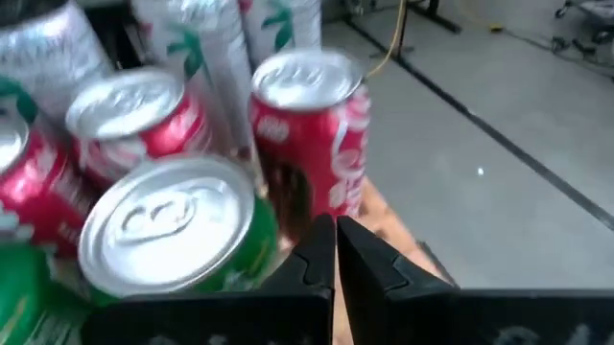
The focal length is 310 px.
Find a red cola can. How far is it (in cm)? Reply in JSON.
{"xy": [310, 97], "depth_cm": 14.3}
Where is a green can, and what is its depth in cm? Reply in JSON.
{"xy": [43, 311], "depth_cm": 10.1}
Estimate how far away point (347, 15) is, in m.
2.96
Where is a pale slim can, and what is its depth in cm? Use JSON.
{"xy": [282, 22], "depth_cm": 19.0}
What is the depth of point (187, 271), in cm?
9.5
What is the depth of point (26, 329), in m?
0.10
